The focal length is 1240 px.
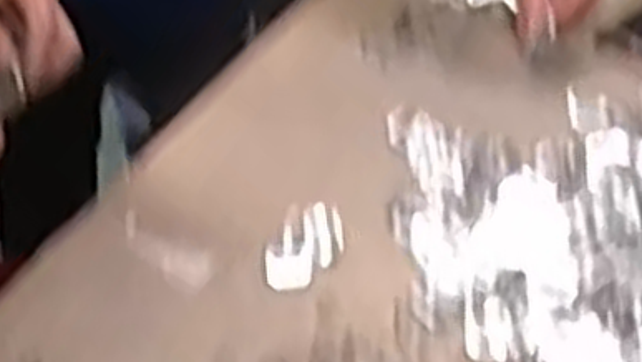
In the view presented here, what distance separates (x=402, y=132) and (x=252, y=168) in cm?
10.7

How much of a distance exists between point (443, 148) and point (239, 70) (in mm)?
158

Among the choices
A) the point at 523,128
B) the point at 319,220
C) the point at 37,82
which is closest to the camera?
the point at 37,82

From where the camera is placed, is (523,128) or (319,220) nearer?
(319,220)

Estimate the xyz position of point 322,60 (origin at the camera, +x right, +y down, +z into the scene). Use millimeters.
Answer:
(1, -83, 866)

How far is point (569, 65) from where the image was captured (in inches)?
34.26

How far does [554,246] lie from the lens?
0.714m

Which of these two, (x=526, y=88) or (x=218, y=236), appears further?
(x=526, y=88)

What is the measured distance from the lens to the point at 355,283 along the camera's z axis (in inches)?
27.21

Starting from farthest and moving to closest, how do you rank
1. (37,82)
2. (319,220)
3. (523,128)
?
(523,128)
(319,220)
(37,82)

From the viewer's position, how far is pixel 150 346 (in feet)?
2.081

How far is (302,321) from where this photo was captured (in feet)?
2.187

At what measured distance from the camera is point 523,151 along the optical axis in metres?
0.786

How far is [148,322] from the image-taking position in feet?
2.122

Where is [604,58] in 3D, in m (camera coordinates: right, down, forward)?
(0.197, -0.085, 0.880)

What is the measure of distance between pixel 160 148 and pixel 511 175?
0.707 ft

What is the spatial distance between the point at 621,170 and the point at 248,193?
0.229 m

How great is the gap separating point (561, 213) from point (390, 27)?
0.235 metres

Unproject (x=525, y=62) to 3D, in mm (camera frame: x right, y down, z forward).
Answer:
(142, -83, 878)

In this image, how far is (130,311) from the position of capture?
65.1 centimetres

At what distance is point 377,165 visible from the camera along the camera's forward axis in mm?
771

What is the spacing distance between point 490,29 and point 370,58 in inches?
4.07

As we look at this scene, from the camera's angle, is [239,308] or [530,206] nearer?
[239,308]
